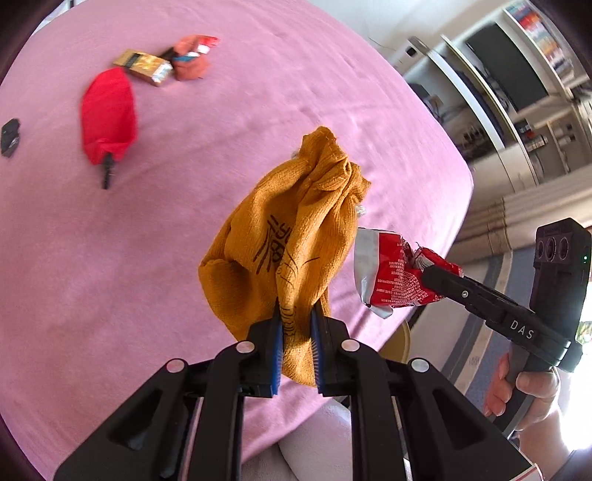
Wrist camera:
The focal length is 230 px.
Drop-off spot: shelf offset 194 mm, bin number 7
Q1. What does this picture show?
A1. A wide-angle view over a pink-covered surface shows a black gripper holding an orange cloth item while a hand holds another gripper with a red and white wrapper, with a few small objects lying nearby.

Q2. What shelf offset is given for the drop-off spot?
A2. 194 mm

Q3. Give me the range from the camera to the red wrapper at column 388, row 274.
A3. Its depth is about 165 millimetres.

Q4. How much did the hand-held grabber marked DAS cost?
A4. Can't tell from the photo

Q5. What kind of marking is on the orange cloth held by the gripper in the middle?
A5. It has dark, handwriting-like lettering or line markings on it.

